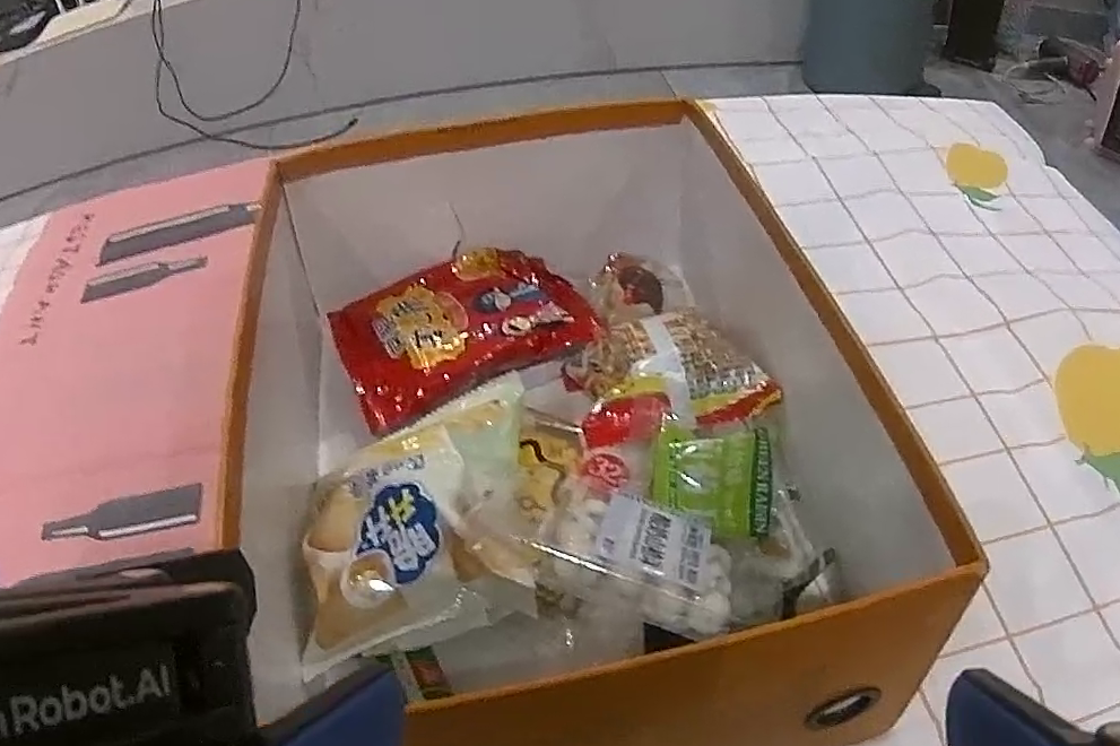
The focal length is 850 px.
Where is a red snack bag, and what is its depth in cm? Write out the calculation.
Location: (465, 334)
Edge pixels: (346, 375), (569, 280)
Span in the image = sqrt((569 - 346)^2 + (375 - 280)^2) = 242 px
Actual span: about 11.9 cm
Depth = focal length * actual span / span in the image = 850 * 11.9 / 242 = 41.8 cm
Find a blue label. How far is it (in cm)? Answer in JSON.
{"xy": [391, 543], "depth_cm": 27.9}
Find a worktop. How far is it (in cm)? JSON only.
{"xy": [1086, 254], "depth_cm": 52.5}
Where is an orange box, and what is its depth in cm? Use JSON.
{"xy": [725, 707], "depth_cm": 23.4}
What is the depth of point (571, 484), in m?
0.319
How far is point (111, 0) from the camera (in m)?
1.193
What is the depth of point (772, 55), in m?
1.578
